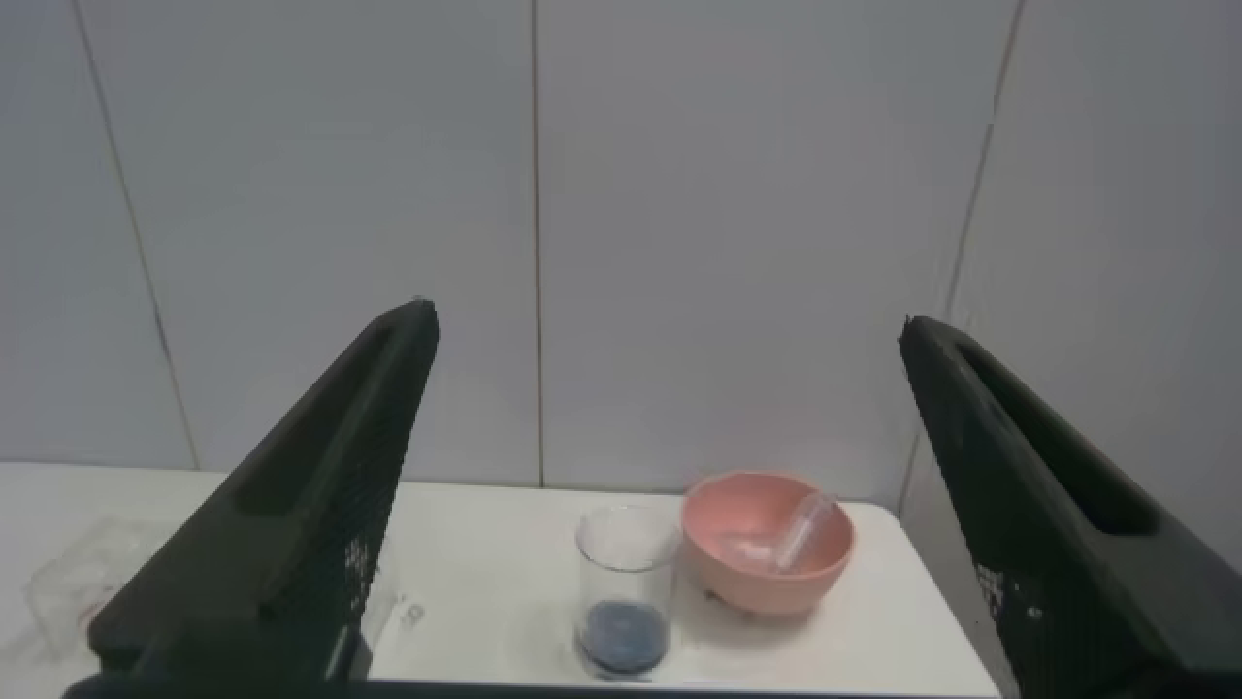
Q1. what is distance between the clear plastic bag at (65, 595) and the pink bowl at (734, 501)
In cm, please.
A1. approximately 61.5 cm

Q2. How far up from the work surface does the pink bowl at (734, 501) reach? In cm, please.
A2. approximately 7.5 cm

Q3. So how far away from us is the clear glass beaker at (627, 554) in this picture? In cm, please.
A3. approximately 52.8 cm

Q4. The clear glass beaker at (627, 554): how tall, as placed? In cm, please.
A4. approximately 10.5 cm

